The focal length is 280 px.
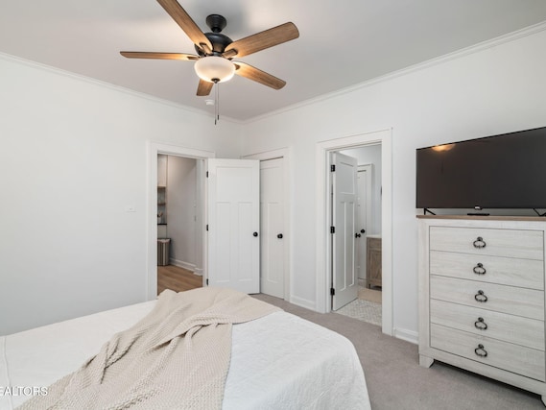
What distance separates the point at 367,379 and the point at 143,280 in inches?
100

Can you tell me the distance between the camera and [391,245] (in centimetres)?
284

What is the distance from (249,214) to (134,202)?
154 centimetres

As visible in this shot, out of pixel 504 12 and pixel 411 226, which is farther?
pixel 411 226

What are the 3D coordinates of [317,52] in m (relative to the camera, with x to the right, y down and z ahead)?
(0.38, -1.32, 2.40)

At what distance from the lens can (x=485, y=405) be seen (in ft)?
6.09

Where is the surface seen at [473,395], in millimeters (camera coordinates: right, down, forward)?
(1394, 1323, 1956)

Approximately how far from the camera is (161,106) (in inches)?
136

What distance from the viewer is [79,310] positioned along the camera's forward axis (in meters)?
2.79

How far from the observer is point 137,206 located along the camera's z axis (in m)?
3.22

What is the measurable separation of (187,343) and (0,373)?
78cm

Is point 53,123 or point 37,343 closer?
point 37,343

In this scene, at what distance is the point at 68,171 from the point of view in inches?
109

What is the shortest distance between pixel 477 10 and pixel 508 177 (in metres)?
1.16

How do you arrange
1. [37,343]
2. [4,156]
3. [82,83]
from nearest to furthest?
[37,343], [4,156], [82,83]

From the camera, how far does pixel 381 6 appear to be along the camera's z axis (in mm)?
1855

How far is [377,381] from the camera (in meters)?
2.10

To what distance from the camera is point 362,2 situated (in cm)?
182

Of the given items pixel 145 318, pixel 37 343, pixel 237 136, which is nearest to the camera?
pixel 37 343

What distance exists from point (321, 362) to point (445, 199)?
1.72 m

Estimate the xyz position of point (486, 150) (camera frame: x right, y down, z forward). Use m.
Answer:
(1.58, -0.41, 2.09)

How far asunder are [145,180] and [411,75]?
3.08m

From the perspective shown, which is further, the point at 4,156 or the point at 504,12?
the point at 4,156
